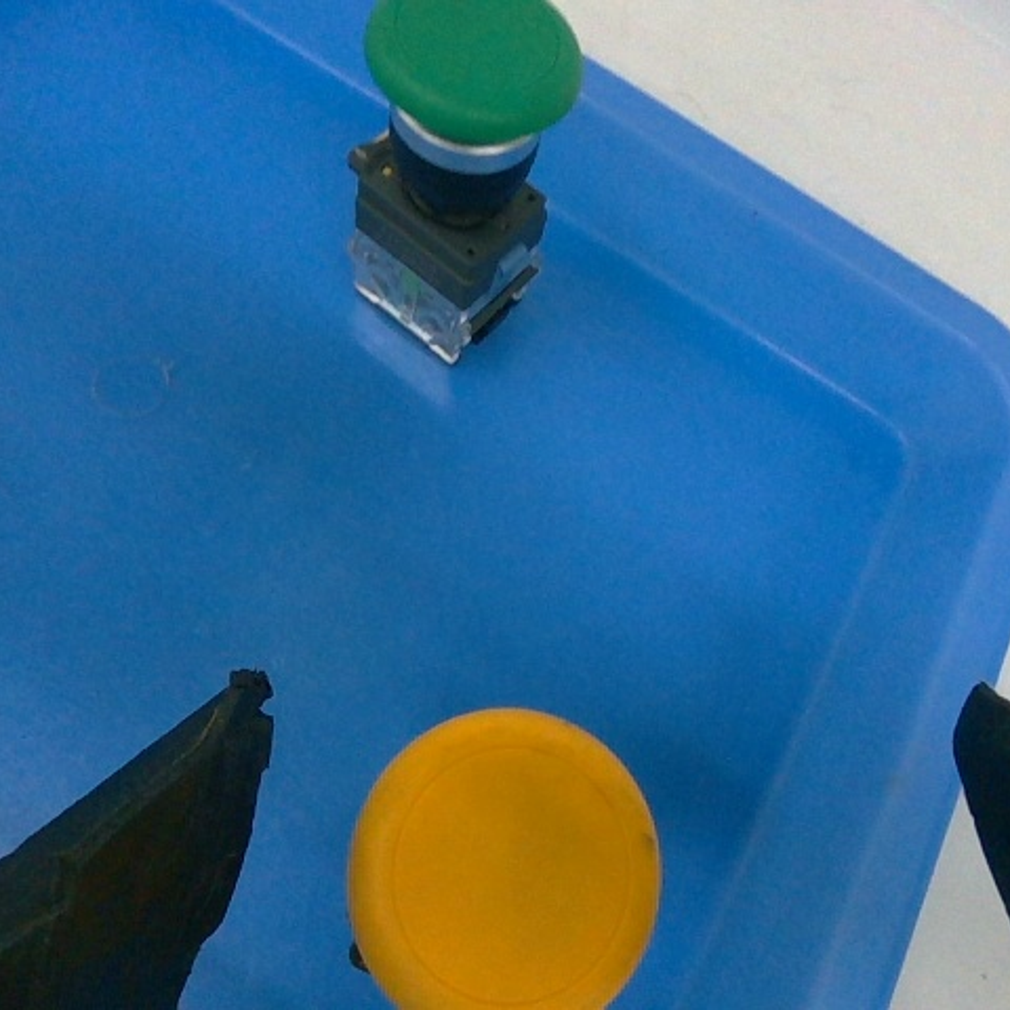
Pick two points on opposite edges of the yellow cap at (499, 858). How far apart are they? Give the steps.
Actual size ≈ 3.6 cm
Edges: (350, 858), (659, 858)
Apparent size = 659 − 350 = 309 px
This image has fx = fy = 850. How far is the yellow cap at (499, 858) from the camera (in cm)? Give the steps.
Distance = focal length × actual size / apparent size = 850 × 3.6 / 309 = 9.9 cm
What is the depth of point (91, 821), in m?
0.07
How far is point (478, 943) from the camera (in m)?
0.10
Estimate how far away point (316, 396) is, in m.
0.20
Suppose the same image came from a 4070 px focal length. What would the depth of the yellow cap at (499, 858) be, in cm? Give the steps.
Distance = focal length × actual size / apparent size = 4070 × 3.6 / 309 = 47.4 cm
